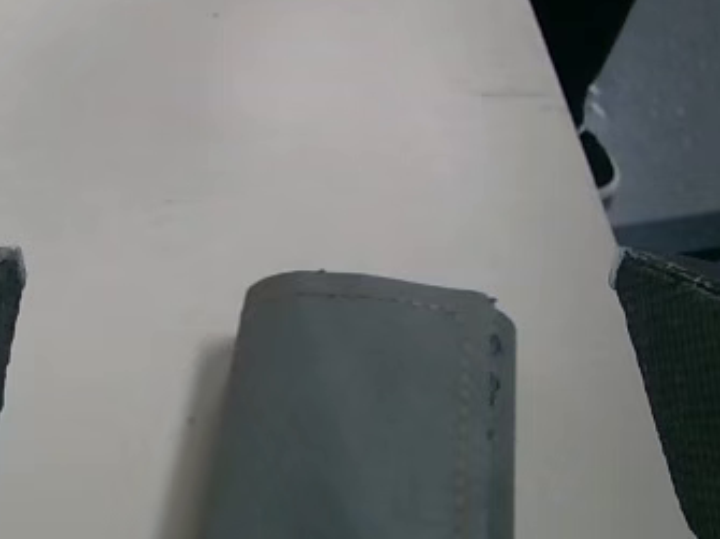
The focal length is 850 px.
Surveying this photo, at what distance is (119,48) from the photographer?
252mm

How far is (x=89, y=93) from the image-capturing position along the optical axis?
0.242 metres

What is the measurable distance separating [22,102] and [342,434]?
0.485ft

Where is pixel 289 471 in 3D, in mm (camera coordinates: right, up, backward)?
(-13, -36, -157)

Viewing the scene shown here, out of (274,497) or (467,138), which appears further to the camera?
(467,138)

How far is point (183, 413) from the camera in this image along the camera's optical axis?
0.642 ft

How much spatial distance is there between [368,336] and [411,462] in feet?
0.085

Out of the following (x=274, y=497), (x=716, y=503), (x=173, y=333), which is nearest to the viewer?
(x=716, y=503)

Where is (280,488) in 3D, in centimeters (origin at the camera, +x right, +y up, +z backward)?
(-1.5, -3.9, -15.6)

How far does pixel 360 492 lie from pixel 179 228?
9.5cm

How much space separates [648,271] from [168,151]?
16.2cm

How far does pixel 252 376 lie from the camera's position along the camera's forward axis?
170 mm

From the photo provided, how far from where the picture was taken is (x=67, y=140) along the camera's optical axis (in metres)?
0.233

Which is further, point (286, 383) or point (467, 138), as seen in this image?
point (467, 138)

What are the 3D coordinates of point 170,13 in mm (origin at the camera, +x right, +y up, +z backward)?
(-59, 81, -260)

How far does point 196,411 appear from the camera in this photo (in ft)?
0.644

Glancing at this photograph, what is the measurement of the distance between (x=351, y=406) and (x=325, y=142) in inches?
3.84

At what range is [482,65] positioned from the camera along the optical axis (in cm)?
25.8

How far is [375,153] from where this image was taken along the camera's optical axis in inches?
9.34

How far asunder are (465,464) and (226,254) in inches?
3.46

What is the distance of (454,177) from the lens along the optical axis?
23.5 cm

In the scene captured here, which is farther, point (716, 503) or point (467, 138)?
point (467, 138)

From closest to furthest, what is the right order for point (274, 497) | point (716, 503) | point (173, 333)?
point (716, 503)
point (274, 497)
point (173, 333)
